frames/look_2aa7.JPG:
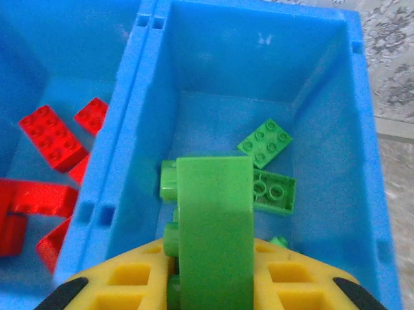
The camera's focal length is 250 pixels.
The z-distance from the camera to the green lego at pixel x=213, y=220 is 6.4 centimeters.
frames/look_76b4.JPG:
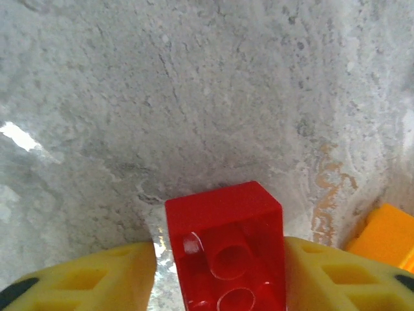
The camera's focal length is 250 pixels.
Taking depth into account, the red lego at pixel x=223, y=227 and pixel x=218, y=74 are 4.6 centimeters apart.
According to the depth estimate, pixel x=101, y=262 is 7.1 centimeters from the camera.
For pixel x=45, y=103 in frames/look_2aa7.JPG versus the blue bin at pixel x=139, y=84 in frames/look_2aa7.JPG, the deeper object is pixel x=45, y=103 in frames/look_2aa7.JPG.
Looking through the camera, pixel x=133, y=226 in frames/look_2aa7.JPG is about 16.0 centimeters away.
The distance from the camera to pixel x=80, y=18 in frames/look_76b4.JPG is 6.6 centimeters.
